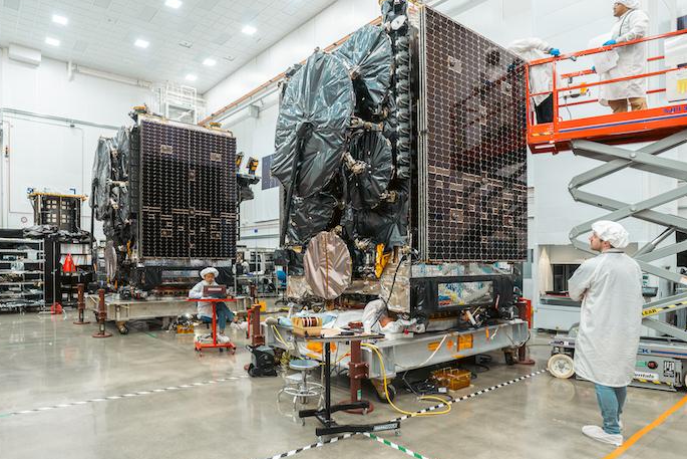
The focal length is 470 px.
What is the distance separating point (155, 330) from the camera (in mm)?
9334

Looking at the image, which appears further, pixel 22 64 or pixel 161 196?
pixel 22 64

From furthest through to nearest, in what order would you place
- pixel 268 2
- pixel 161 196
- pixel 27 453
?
pixel 268 2, pixel 161 196, pixel 27 453

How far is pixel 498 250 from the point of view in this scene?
5.78m

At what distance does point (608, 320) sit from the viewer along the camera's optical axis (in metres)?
3.48

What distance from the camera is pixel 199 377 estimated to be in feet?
18.6

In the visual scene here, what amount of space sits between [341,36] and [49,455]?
1289cm

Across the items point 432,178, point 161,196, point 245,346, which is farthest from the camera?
point 161,196

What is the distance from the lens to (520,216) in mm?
6192

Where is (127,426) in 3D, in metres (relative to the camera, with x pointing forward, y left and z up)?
(4.04, 1.81, -1.65)

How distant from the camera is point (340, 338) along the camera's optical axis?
11.7 feet

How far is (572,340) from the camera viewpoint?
540cm

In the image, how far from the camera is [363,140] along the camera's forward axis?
5156 mm

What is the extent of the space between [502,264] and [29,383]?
18.9ft

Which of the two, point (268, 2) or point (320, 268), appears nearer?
point (320, 268)

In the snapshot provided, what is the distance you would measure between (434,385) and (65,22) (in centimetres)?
1727

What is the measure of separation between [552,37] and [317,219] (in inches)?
230

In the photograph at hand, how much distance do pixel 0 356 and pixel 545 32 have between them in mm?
10221

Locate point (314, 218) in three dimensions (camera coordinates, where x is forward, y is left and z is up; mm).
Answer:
(5601, 343, 133)

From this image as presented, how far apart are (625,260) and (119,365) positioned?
6.03 m

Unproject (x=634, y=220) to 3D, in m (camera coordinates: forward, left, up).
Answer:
(7.37, -4.62, 0.14)

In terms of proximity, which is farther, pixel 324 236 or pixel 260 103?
pixel 260 103

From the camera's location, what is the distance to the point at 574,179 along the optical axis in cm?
546
